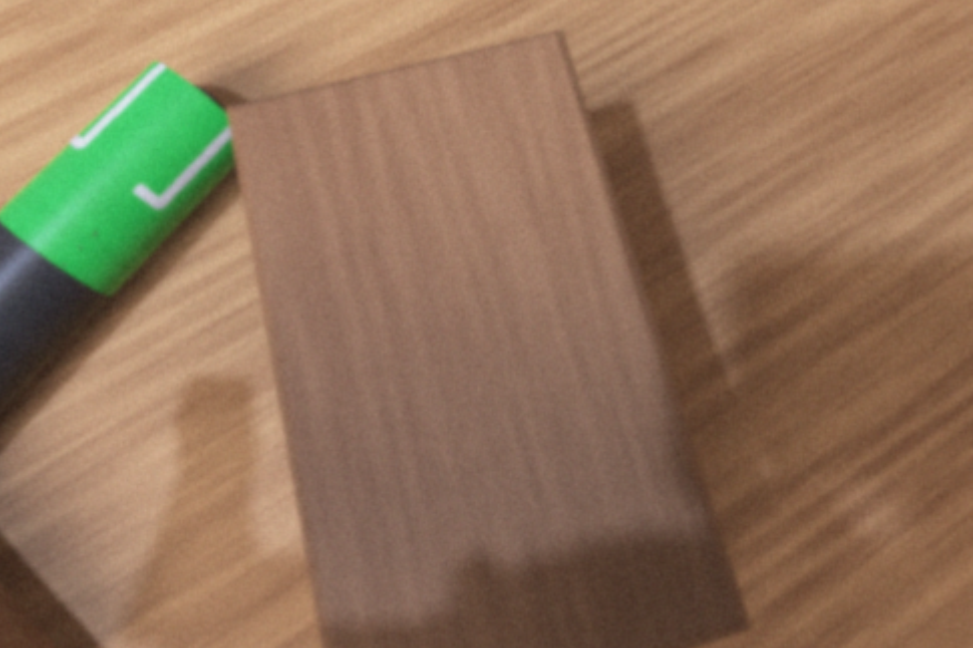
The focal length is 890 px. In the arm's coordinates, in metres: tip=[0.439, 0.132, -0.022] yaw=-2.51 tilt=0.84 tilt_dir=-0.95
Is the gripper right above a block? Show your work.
Block: at (474, 380)
Where the gripper would land if lowered vertically: (458, 435)
Error right in the picture ≈ 0.001 m
Error up in the picture ≈ 0.007 m
Picture right, in the arm's axes = (cos(yaw), sin(yaw)) = (cos(-2.51), sin(-2.51)) = (-0.807, -0.590)
Picture up, in the arm's axes = (-sin(yaw), cos(yaw)) = (0.590, -0.807)
Move = error right × picture right + error up × picture up = 0.001 × (-0.807, -0.590) + 0.007 × (0.590, -0.807) = (0.003, -0.006) m
Target = tip + move = (0.439, 0.132) + (0.003, -0.006) = (0.442, 0.126) m
Distance to move = √(0.003² + (-0.006)²) = 0.007 m
Lined up (within 0.02 m)? 0.007 < 0.02, so yes
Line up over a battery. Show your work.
Battery: at (37, 273)
Where the gripper would land if lowered vertically: (458, 435)
Error right in the picture ≈ -0.067 m
Error up in the picture ≈ 0.025 m
Picture right, in the arm's axes = (cos(yaw), sin(yaw)) = (cos(-2.51), sin(-2.51)) = (-0.807, -0.590)
Picture up, in the arm's axes = (-sin(yaw), cos(yaw)) = (0.590, -0.807)
Move = error right × picture right + error up × picture up = -0.067 × (-0.807, -0.590) + 0.025 × (0.590, -0.807) = (0.069, 0.019) m
Target = tip + move = (0.439, 0.132) + (0.069, 0.019) = (0.508, 0.151) m
Distance to move = √(0.069² + 0.019²) = 0.072 m
Lined up before the move (within 0.02 m)? 0.072 ≥ 0.02, so no
